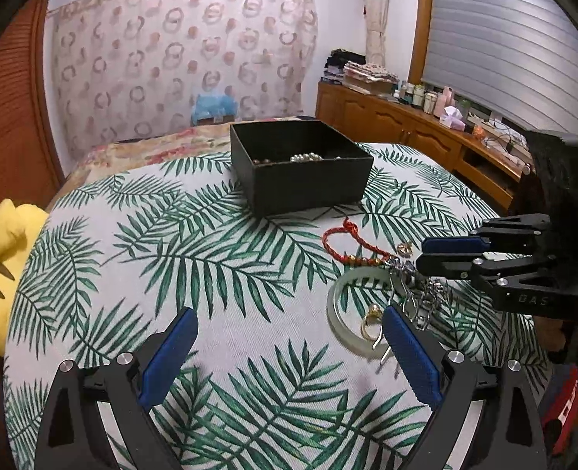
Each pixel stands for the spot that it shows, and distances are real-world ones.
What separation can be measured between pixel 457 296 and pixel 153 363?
0.232 m

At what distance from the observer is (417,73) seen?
54.47 inches

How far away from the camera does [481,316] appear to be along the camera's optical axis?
0.157 metres

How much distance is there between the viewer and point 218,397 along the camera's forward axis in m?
0.110

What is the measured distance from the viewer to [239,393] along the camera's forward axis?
114mm

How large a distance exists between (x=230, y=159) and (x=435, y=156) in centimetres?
125.9

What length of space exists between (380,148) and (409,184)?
0.130 m

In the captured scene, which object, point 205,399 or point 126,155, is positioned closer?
point 205,399

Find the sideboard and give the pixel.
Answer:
(384,117)

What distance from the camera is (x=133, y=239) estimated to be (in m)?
0.194

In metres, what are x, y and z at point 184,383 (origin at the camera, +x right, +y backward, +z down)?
(-0.063, -0.113, 0.089)

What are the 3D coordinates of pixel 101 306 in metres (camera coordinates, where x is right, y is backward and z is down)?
(-0.149, -0.139, 0.055)

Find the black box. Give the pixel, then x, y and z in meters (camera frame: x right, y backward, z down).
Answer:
(306, 180), at (0.016, -0.216, -0.051)

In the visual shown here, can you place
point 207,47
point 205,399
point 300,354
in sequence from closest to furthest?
point 205,399 < point 300,354 < point 207,47

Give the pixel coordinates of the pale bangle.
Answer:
[335, 307]

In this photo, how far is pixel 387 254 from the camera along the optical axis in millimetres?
205

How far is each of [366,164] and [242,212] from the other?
0.135m

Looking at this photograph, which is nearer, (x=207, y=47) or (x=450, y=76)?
(x=450, y=76)

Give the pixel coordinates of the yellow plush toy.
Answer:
[4,249]

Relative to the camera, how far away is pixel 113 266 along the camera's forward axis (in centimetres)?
16.8

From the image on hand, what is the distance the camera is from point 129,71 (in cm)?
120.9
